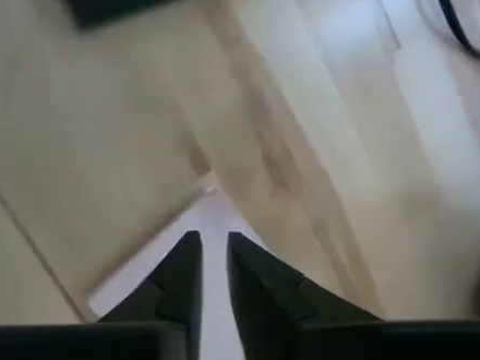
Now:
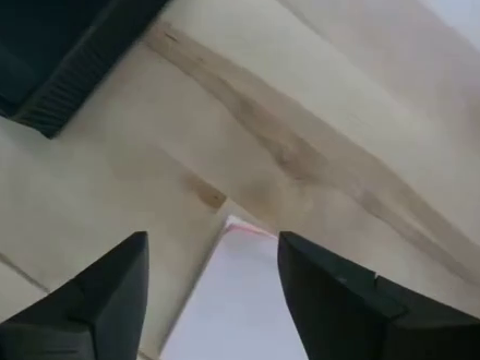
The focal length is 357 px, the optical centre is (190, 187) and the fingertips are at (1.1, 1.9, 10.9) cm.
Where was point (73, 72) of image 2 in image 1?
out of view
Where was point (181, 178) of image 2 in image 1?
[180, 137]
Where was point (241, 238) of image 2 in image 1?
[216, 205]
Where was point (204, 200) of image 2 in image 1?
[192, 164]
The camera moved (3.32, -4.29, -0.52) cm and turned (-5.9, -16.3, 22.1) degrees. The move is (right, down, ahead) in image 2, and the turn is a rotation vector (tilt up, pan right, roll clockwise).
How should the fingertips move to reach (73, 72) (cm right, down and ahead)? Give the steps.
Same point in image 1: out of view, so can't triangulate
Estimated depth: about 12.6 cm
Right of the camera = (x - centre x) * depth / focal length = (73 - 190) * 12.6 / 357 = -4.1 cm
Down from the camera = (y - centre y) * depth / focal length = (72 - 187) * 12.6 / 357 = -4.1 cm
Offset = (right, down, depth) - fingertips = (-4.1, -4.1, 12.6) - (1.1, 1.9, 10.9) = (-5.2, -6.0, 1.7) cm
Would the fingertips close on that exact spot? no
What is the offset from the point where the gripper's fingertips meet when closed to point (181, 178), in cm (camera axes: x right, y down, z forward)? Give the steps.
Same point in image 1: (180, 137)
Lens distortion: small
With the camera's turn undone = (180, 137) rotated by (5.9, 16.3, -22.1) degrees = (255, 86)
Shift in y = 86 - 178 = -92 px
Pixels from centre = 86 - 187 = -101 px
Depth = (focal length * move down - pixels from centre * move ahead) / shift = (357 * (-4.29) - (-101) * (-0.52)) / (-92) = (-1531.53 - 52.52) / (-92) = -1584.05 / (-92) = 17.2 cm
Right of the camera = (x - centre x) * depth / focal length = (181 - 190) * 17.2 / 357 = -0.4 cm
Down from the camera = (y - centre y) * depth / focal length = (178 - 187) * 17.2 / 357 = -0.4 cm
Offset = (right, down, depth) - fingertips = (-0.4, -0.4, 17.2) - (1.1, 1.9, 10.9) = (-1.5, -2.3, 6.3) cm
Would the fingertips close on that exact spot? no
